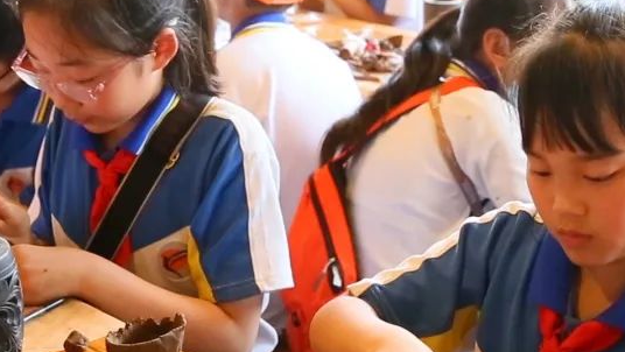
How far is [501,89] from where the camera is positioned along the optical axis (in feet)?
6.89

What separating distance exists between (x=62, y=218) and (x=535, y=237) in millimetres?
830

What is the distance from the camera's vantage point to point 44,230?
1.82 metres

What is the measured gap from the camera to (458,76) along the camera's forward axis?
2.12 m

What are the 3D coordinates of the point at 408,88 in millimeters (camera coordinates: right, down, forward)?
(197, -180, 2172)

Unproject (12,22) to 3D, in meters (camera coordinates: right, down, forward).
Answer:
(-0.59, -0.30, 2.16)

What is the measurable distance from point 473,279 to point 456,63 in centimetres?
86

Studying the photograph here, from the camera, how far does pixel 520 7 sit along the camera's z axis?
2.11 m

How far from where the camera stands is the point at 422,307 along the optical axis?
4.50ft

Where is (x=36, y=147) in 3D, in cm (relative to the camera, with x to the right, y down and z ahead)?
(-58, -6, 229)

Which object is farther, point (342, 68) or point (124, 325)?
point (342, 68)

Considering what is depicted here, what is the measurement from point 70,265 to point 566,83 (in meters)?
0.73

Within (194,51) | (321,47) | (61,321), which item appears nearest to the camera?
(61,321)

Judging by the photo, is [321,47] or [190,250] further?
[321,47]

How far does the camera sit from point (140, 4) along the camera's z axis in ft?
5.18

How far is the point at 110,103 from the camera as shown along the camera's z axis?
1586 millimetres

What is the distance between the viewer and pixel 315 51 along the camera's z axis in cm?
265

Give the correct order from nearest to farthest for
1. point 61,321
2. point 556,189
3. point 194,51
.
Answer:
1. point 556,189
2. point 61,321
3. point 194,51

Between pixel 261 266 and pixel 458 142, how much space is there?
635mm

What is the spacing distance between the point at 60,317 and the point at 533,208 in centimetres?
64

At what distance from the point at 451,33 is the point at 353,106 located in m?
0.52

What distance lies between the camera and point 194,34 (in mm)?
1690

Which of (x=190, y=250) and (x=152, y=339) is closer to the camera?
(x=152, y=339)
